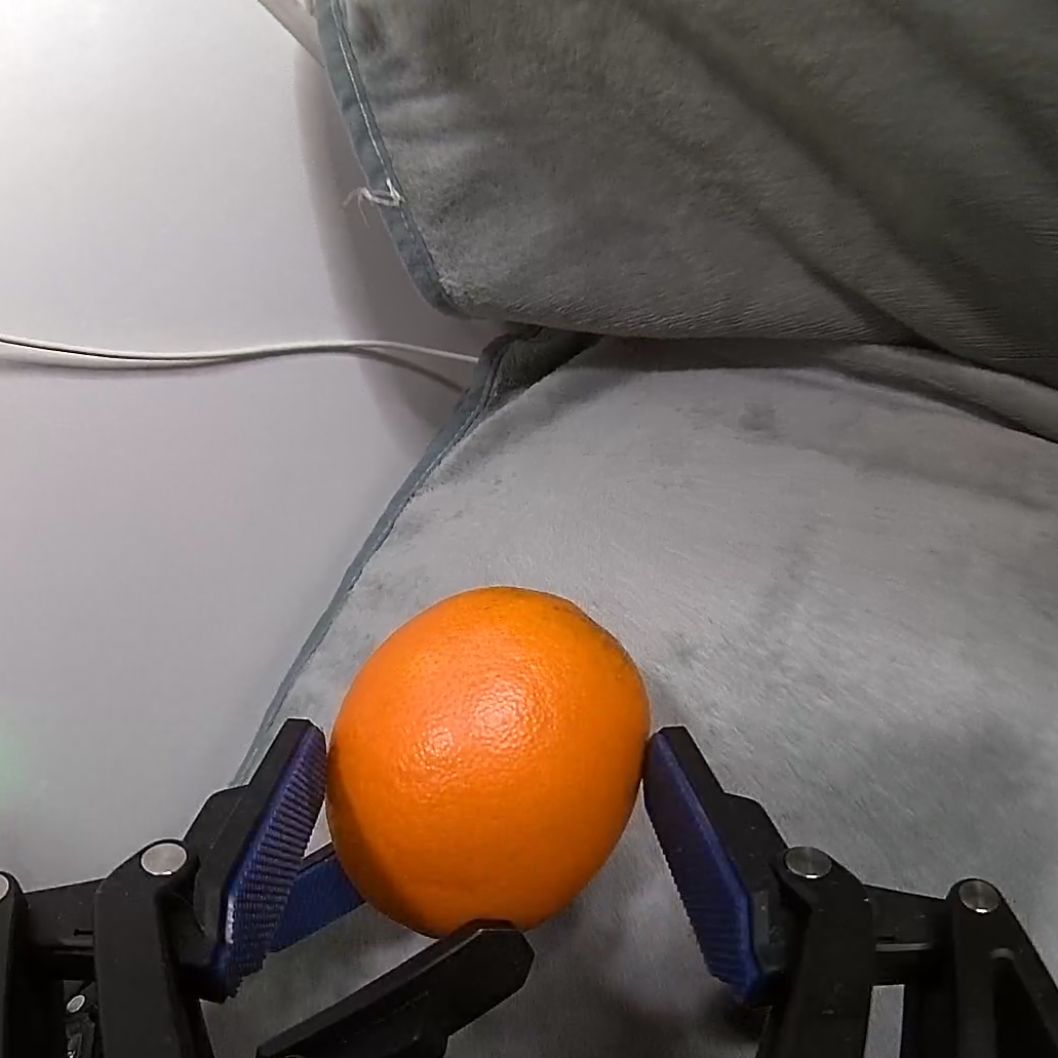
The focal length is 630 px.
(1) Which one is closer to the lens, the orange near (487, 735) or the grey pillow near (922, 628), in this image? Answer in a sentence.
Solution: For the orange near (487, 735) versus the grey pillow near (922, 628), closer to the camera is the orange.
